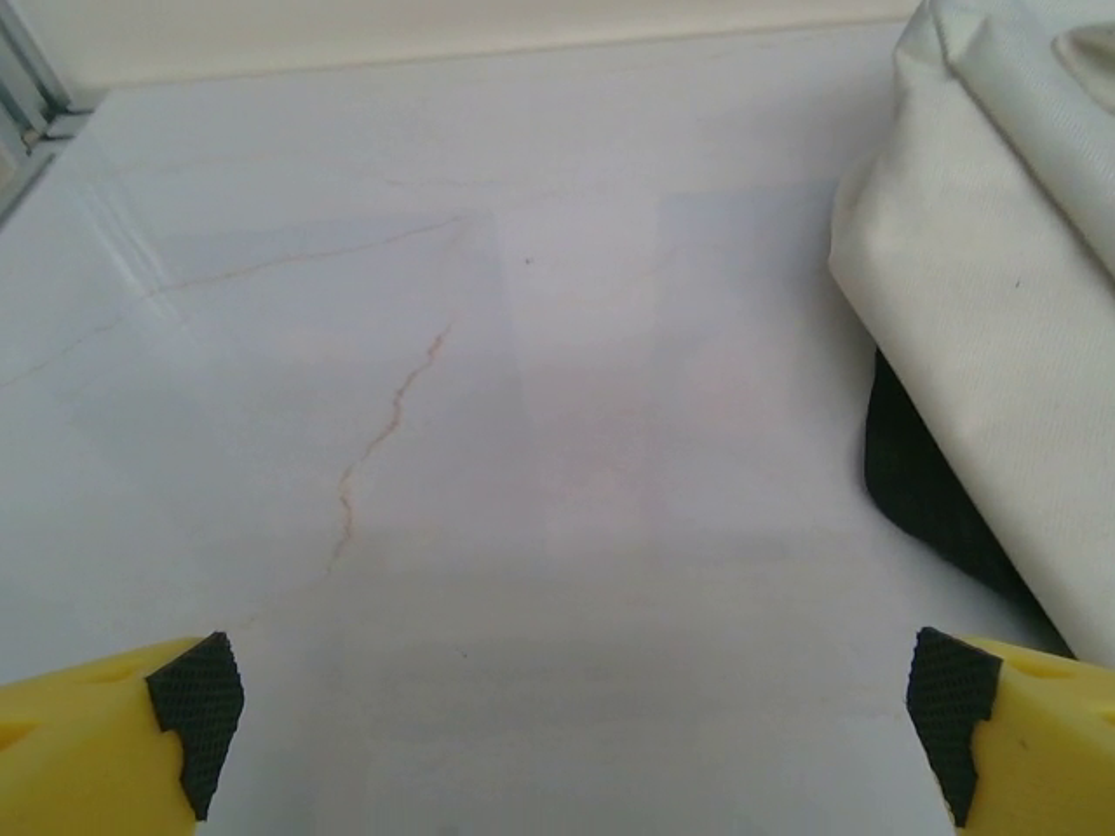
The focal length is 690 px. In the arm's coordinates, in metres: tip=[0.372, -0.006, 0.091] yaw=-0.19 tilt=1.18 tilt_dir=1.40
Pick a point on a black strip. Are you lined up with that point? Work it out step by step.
Black strip: pixel (924, 488)
Going straight down, the gripper lands at: (591, 795)
Error right in the picture ≈ 0.092 m
Error up in the picture ≈ 0.071 m
Picture right, in the arm's axes = (cos(yaw), sin(yaw)) = (cos(-0.19), sin(-0.19)) = (0.982, -0.189)
Picture up, in the arm's axes = (-sin(yaw), cos(yaw)) = (0.189, 0.982)
Move = error right × picture right + error up × picture up = 0.092 × (0.982, -0.189) + 0.071 × (0.189, 0.982) = (0.104, 0.052) m
Goal = tip + move = (0.372, -0.006) + (0.104, 0.052) = (0.476, 0.046) m
Distance to move = √(0.104² + 0.052²) = 0.116 m
Lined up (within 0.02 m)? 0.116 ≥ 0.02, so no
